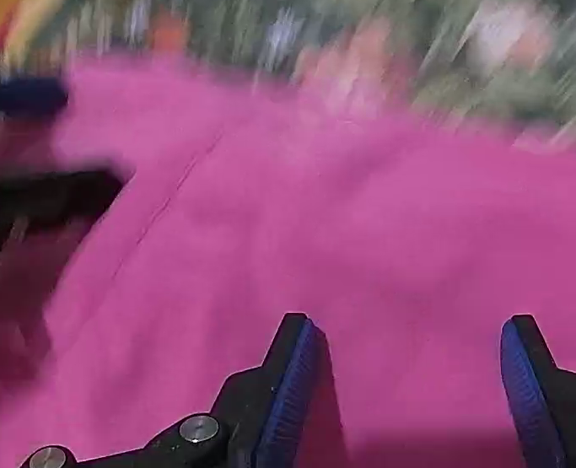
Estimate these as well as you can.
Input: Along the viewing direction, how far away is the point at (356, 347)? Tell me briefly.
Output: Somewhere near 12.2 centimeters.
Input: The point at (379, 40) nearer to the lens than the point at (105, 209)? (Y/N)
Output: N
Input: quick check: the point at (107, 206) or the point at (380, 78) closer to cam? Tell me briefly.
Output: That's the point at (107, 206).
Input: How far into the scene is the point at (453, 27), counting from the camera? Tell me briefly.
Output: I'd estimate 18.1 centimeters.
